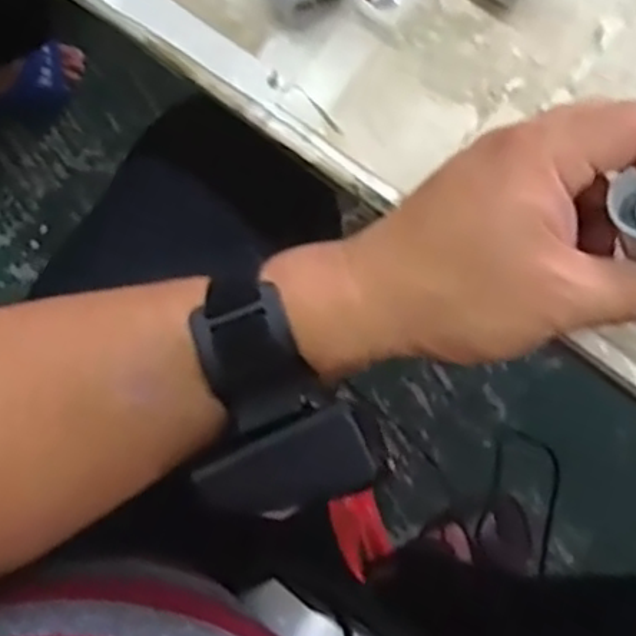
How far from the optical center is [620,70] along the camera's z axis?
0.39 metres

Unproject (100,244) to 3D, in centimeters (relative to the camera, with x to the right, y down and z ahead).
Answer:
(-14.5, -5.0, 55.7)

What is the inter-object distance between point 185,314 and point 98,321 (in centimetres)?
3.3

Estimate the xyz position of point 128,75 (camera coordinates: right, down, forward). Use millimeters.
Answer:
(-283, -359, 1195)

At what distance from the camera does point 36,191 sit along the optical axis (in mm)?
1161

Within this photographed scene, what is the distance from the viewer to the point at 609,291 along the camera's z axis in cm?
30.9

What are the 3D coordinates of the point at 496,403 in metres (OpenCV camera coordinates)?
(0.226, 0.102, 1.108)

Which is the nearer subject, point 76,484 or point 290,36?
point 76,484

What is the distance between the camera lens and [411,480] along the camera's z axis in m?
1.12

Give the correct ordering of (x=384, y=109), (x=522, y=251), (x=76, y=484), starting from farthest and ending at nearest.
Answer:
(x=384, y=109), (x=76, y=484), (x=522, y=251)

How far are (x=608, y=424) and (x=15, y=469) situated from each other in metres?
0.90

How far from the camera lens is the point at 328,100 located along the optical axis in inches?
15.33

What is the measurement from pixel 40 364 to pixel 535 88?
0.25 meters

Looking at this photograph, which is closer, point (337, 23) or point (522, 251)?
point (522, 251)

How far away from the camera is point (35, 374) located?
312 mm

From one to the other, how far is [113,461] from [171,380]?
0.04m

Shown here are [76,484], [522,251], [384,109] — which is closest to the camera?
[522,251]

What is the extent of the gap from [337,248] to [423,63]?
0.408 ft

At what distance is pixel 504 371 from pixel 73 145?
68.8 cm

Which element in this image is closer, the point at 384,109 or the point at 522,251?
the point at 522,251

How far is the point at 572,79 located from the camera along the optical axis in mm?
390

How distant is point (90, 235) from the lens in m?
0.56

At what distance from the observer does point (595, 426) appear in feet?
3.57
